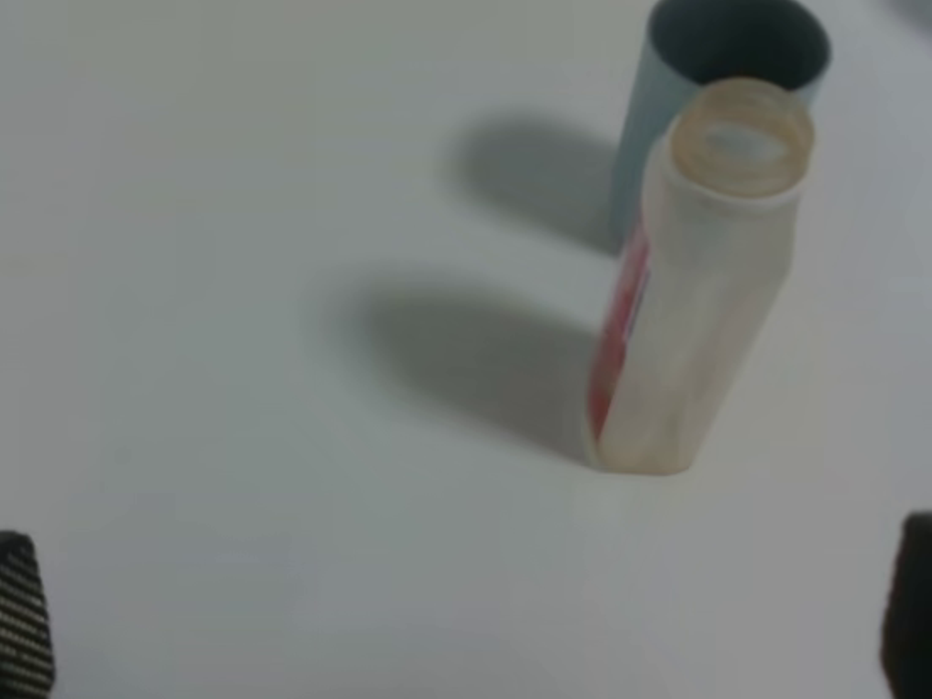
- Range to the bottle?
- ~309 millimetres.
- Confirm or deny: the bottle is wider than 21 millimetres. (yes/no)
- Yes.
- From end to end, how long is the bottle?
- ~147 millimetres.
